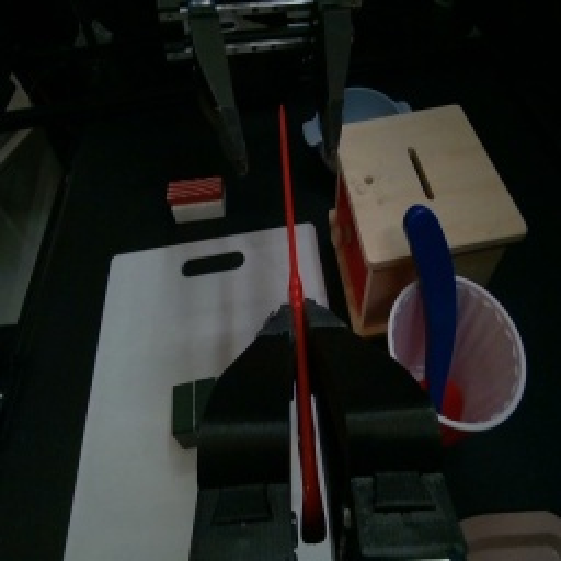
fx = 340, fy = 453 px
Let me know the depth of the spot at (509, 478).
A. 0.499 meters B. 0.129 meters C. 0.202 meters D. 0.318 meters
D
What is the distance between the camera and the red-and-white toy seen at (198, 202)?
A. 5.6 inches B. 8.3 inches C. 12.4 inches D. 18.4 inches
D
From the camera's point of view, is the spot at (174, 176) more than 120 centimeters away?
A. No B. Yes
A
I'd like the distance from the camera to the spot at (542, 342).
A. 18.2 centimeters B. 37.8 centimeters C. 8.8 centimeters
B
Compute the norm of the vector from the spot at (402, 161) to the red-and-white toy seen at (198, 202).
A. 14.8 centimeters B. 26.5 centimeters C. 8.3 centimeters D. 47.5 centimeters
B
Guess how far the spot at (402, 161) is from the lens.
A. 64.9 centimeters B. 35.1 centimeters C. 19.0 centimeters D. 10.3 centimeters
B
